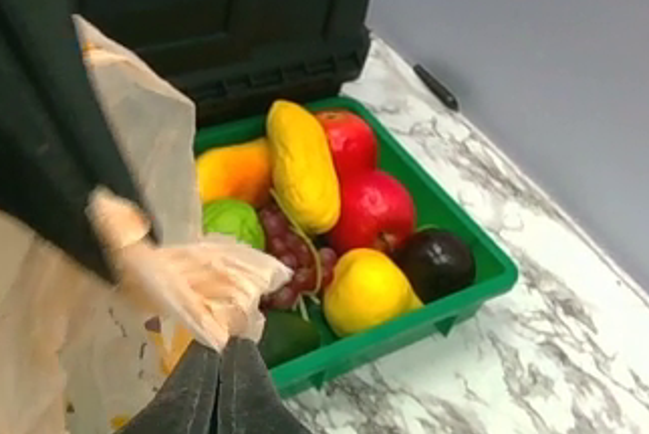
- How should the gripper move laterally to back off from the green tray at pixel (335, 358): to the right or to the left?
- left
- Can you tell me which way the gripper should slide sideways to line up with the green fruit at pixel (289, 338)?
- right
